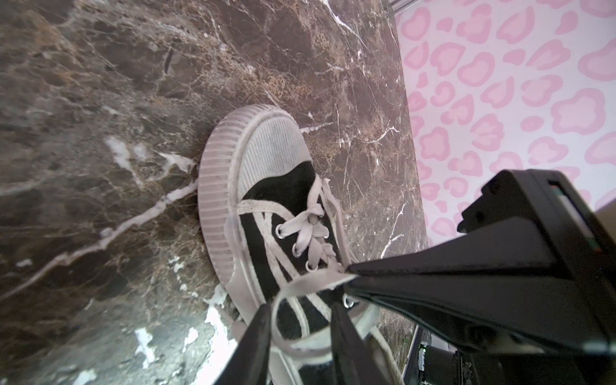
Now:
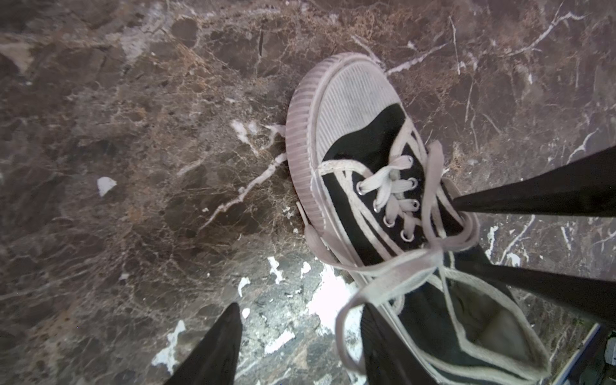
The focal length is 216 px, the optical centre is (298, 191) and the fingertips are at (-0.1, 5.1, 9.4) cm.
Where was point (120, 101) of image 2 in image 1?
out of view
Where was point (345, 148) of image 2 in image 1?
[264, 190]
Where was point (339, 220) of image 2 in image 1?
[252, 265]
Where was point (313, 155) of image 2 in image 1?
[234, 191]
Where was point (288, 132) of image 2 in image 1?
[205, 162]
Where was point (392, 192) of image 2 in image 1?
[313, 236]
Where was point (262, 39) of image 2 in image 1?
[171, 58]
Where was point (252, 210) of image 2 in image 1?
[121, 262]
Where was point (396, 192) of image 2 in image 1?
[317, 235]
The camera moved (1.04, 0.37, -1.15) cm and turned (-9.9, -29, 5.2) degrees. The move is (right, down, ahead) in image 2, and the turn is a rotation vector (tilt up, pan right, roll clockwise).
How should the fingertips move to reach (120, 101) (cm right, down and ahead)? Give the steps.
Same point in image 1: out of view, so can't triangulate
Estimated depth ≈ 12.9 cm
Right of the camera ≈ -10.7 cm
Down from the camera ≈ -5.1 cm
Offset = (right, down, depth) - fingertips = (-10.7, -5.1, 12.9) - (-0.1, 5.1, 9.4) = (-10.6, -10.2, 3.5) cm
Is that point where the fingertips would close? no
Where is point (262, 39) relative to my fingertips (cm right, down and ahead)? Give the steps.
Same point in image 1: (171, 58)
Lens distortion: small
Without the rotation = (171, 58) rotated by (9.9, 29, -5.2) degrees = (274, 35)
Disparity in x = 274 - 262 = 12 px
Pixels from centre = 274 - 298 = -24 px
Depth = (focal length · move right - pixels from centre · move ahead) / disparity = (216 · 1.04 - (-24) · (-1.15)) / 12 = (224.64 - 27.6) / 12 = 197.04 / 12 = 16.4 cm
Right of the camera ≈ -2.7 cm
Down from the camera ≈ -10.8 cm
Offset = (right, down, depth) - fingertips = (-2.7, -10.8, 16.4) - (-0.1, 5.1, 9.4) = (-2.6, -15.9, 7.0) cm
Is that point where the fingertips would close? no
